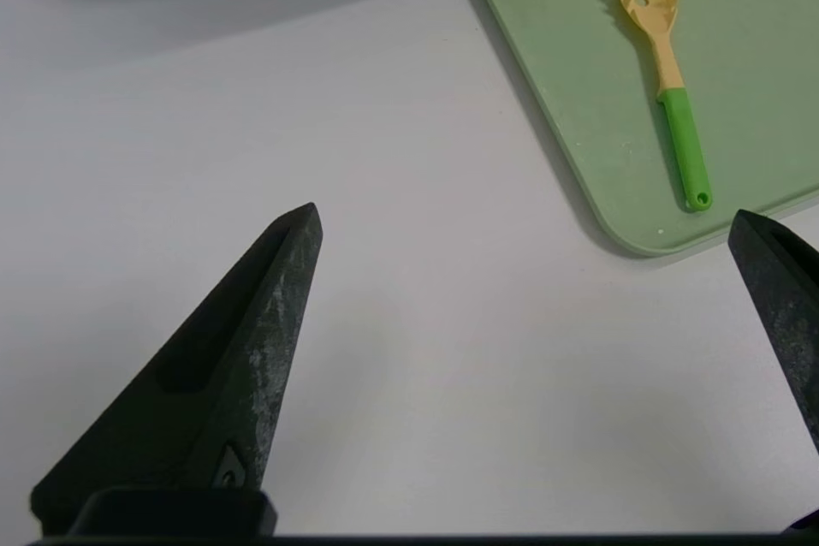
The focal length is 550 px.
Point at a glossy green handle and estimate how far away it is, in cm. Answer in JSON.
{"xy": [673, 97], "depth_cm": 32.5}
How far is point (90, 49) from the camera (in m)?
0.321
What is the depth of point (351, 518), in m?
0.251
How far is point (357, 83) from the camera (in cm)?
32.8
